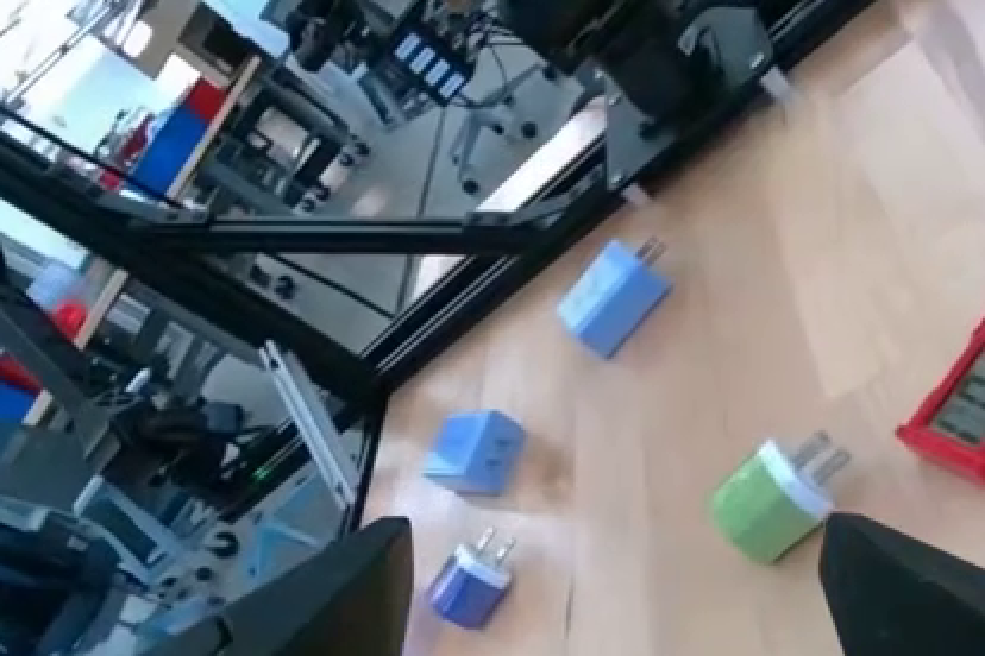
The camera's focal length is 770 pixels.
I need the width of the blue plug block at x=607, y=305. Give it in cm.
4.3 cm.
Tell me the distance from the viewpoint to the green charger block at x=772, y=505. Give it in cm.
27.4 cm.
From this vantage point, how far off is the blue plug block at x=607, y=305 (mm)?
426 mm.
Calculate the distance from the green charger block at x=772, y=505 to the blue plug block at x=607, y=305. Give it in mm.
185 mm.
